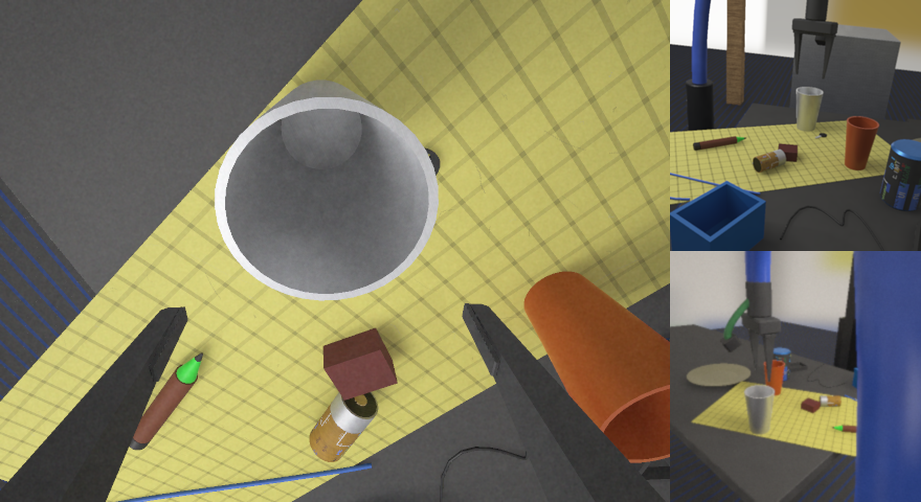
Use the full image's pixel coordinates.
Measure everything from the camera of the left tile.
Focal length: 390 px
- viewer distance to the battery at (x=341, y=425): 29.8 centimeters
- viewer distance to the cup at (x=326, y=195): 19.5 centimeters
- viewer distance to the marker at (x=165, y=402): 29.4 centimeters
- viewer distance to the block at (x=359, y=364): 27.6 centimeters
- viewer distance to the surface at (x=459, y=258): 26.0 centimeters
- viewer distance to the surface at (x=481, y=236): 25.1 centimeters
